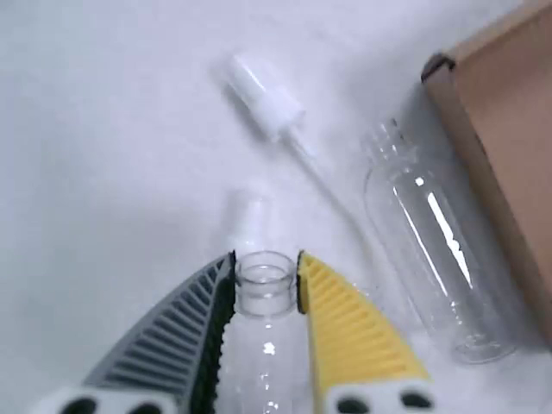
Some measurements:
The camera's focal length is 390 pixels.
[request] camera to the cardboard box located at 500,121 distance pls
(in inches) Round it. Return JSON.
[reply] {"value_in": 7}
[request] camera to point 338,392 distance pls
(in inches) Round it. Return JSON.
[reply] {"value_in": 3}
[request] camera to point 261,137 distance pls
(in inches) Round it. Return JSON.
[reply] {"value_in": 8}
